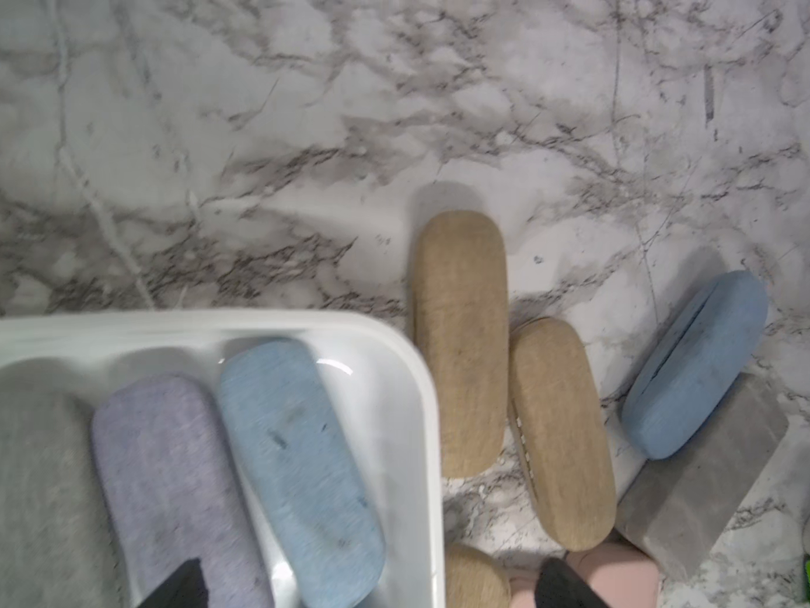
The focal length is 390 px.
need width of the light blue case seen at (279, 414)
5.5 centimetres
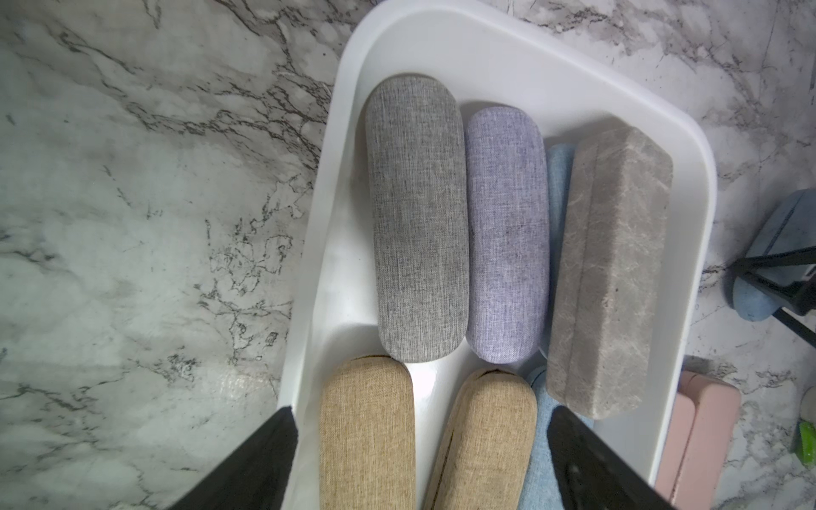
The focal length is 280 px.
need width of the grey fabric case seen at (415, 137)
5.5 centimetres
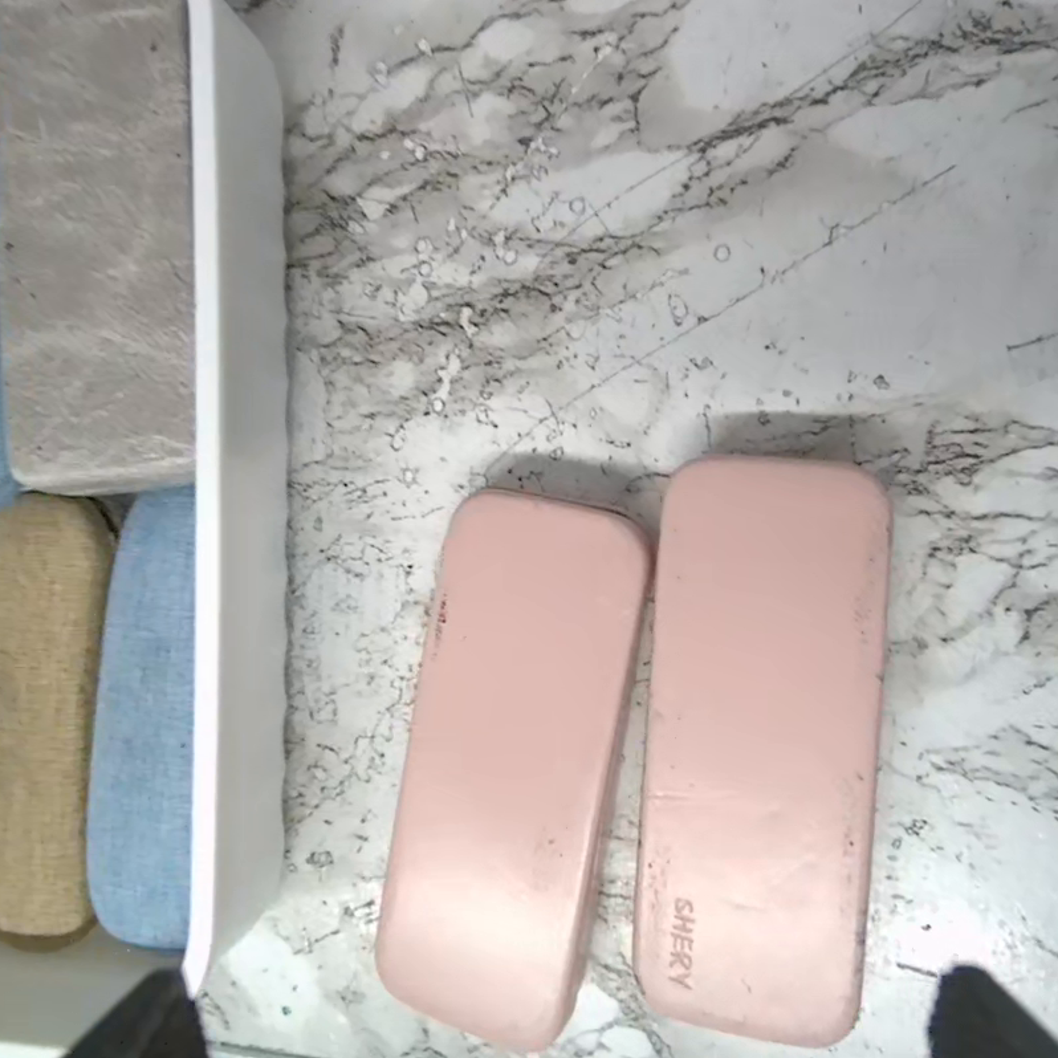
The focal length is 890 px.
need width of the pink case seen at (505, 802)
6.9 centimetres
